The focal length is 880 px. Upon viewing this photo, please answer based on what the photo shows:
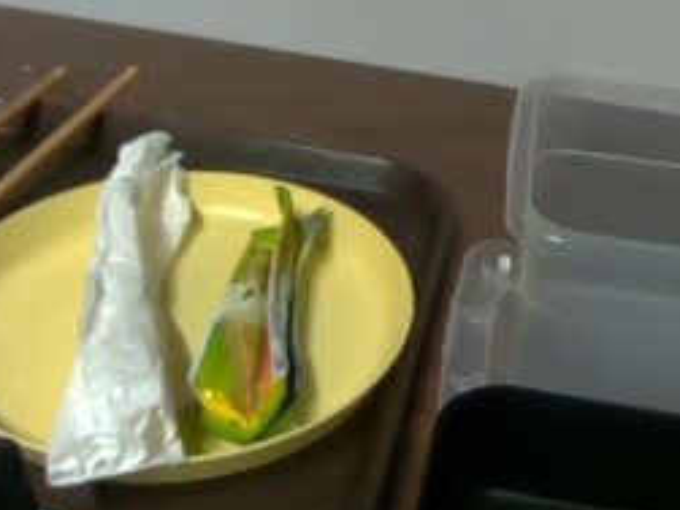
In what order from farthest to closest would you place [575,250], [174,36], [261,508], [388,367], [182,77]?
[174,36]
[182,77]
[388,367]
[261,508]
[575,250]

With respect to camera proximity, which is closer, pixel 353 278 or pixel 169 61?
pixel 353 278

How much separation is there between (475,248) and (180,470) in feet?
0.599

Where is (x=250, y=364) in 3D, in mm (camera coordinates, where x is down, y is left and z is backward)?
(40, 32, -337)

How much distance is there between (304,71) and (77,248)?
24.7 cm

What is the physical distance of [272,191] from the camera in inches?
16.90

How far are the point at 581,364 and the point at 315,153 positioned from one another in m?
0.218

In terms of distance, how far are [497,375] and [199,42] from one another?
0.388m

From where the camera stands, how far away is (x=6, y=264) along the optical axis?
39.2 centimetres

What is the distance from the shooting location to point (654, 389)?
1.067 feet

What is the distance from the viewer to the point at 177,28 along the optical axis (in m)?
0.648

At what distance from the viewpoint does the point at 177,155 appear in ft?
1.419

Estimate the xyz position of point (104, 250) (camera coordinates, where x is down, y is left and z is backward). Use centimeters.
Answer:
(-0.2, 9.2, -36.6)

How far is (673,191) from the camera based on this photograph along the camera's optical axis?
0.374m

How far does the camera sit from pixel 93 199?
0.422 metres

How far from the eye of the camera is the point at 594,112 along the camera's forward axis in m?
0.362

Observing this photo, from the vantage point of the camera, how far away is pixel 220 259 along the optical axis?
0.411 m

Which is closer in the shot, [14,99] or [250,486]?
[250,486]

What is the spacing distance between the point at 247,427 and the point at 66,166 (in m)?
0.223

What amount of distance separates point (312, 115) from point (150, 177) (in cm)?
16.1

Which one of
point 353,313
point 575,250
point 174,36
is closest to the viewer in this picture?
point 575,250

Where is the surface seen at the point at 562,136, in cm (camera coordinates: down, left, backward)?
(-5.1, -9.6, -36.7)

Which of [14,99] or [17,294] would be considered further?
[14,99]
